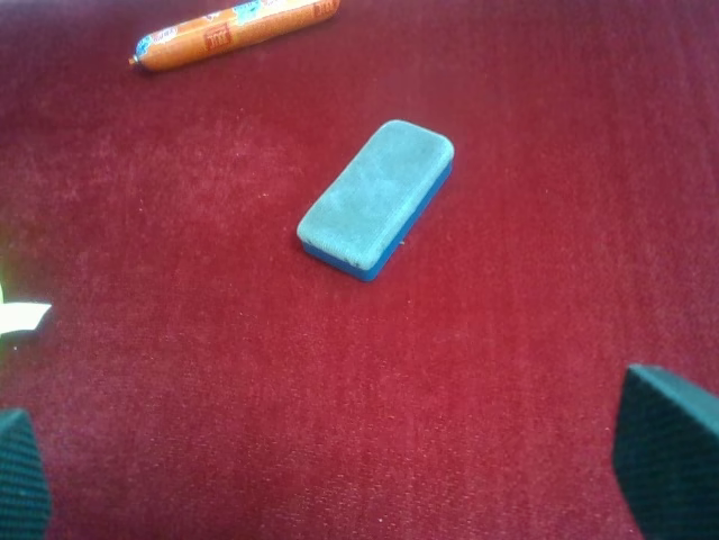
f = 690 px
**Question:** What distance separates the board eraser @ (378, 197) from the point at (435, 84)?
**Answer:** 6 inches

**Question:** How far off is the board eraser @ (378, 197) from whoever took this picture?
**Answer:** 17 inches

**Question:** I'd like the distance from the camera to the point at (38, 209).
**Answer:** 19 inches

